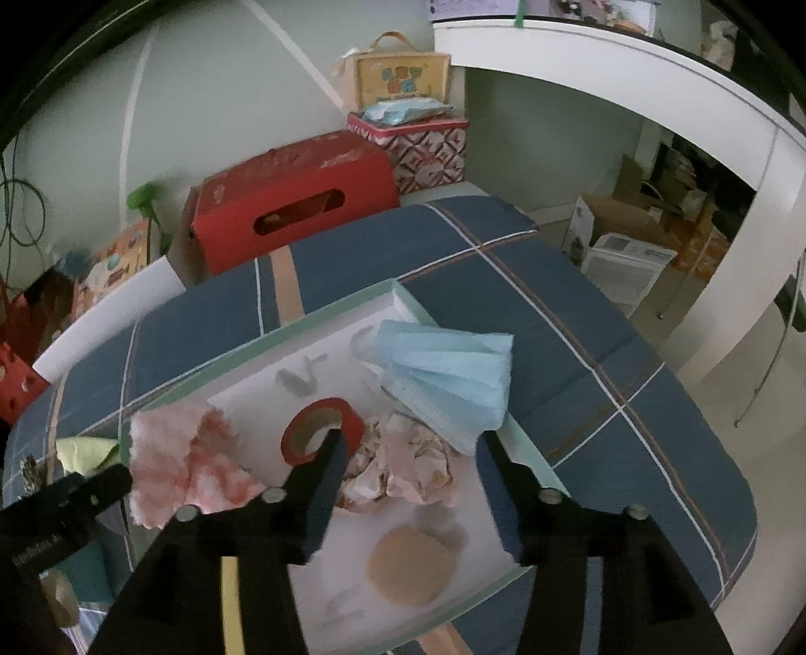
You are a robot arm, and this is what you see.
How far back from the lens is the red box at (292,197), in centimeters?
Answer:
~40.5 cm
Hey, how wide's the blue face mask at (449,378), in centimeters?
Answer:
~6.4 cm
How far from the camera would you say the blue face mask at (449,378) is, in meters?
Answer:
~0.185 m
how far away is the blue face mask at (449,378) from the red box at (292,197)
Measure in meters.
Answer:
~0.392 m
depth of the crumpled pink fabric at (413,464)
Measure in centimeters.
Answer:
~16.7 cm
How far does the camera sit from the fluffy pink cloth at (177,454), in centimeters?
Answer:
~13.1 cm
